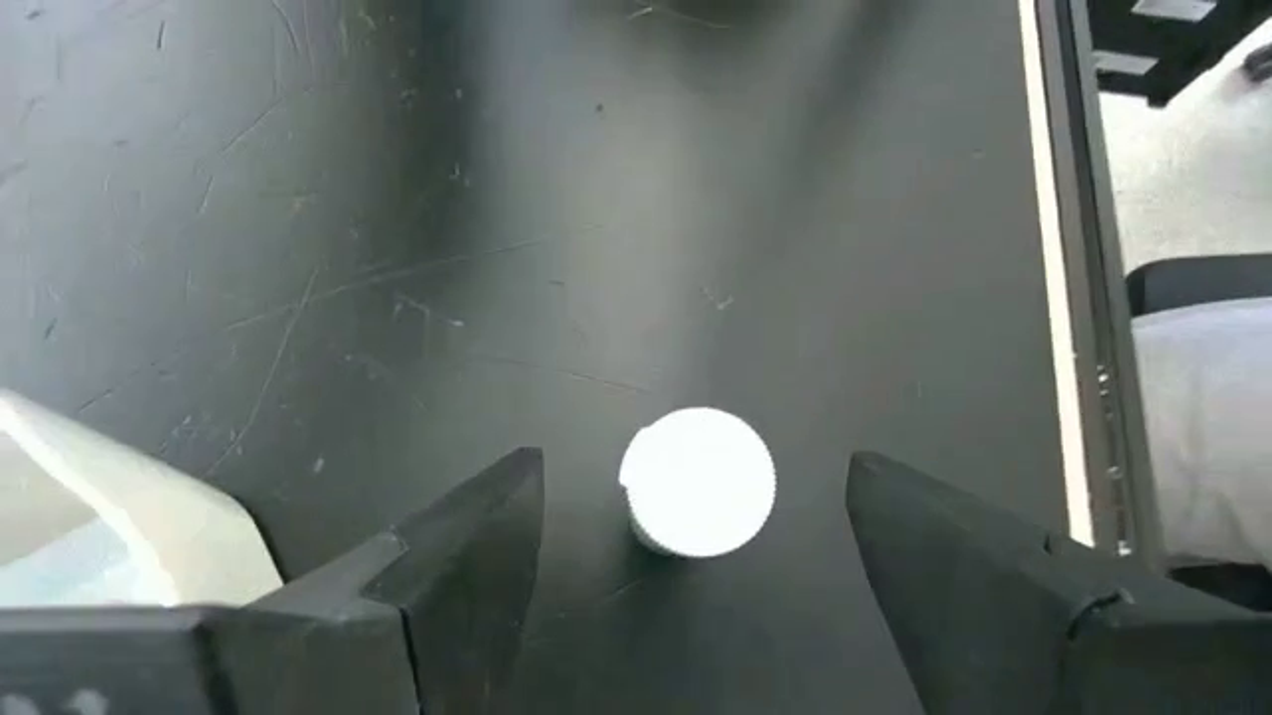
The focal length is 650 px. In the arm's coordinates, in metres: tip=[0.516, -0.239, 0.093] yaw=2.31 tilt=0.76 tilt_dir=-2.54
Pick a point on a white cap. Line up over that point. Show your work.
White cap: at (696, 475)
Spot straight below the gripper: (699, 477)
Offset right in the image ≈ 0.000 m
Offset up in the image ≈ 0.000 m
Image right, in the arm's axes = (cos(yaw), sin(yaw)) = (cos(2.31), sin(2.31)) = (-0.674, 0.739)
Image up, in the arm's axes = (-sin(yaw), cos(yaw)) = (-0.739, -0.674)
Move = offset right × image right + offset up × image up = 0.000 × (-0.674, 0.739) + 0.000 × (-0.739, -0.674) = (0.000, 0.000) m
Goal = tip + move = (0.516, -0.239) + (0.000, 0.000) = (0.516, -0.239) m
Distance to move = √(0.000² + 0.000²) = 0.000 m
Lined up to begin with (within 0.02 m)? 0.000 < 0.02, so yes
